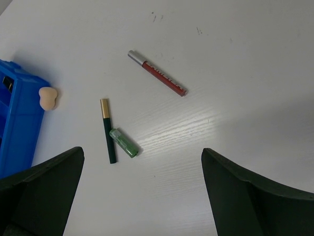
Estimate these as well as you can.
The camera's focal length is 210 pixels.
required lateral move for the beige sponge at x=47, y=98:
Left
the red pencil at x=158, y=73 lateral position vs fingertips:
19 millimetres to the right
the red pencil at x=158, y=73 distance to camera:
352 millimetres
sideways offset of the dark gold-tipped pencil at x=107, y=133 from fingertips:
80 millimetres to the left
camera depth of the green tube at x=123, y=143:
391 millimetres
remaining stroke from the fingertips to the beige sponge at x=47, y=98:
269 millimetres
